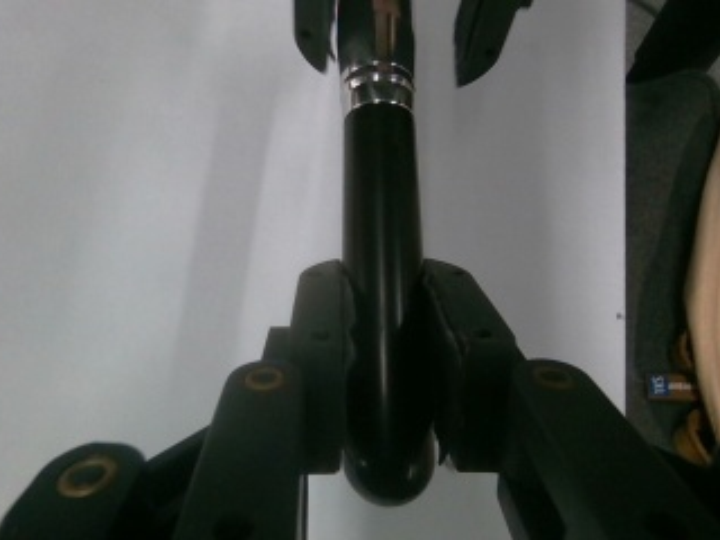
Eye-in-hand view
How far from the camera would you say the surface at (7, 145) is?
Approximately 17.5 cm

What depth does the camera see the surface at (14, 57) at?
Approximately 18.5 cm

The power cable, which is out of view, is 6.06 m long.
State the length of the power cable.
The power cable is 6.06 m long.

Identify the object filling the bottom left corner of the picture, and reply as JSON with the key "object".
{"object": "part of a gripper"}

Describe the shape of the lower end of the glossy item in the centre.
The lower end is smoothly rounded, like a dome.

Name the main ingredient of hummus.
Chickpeas

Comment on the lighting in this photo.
The lighting is fairly dim, with soft shadows across the pale surface.

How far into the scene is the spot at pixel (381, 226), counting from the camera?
Approximately 11.1 cm

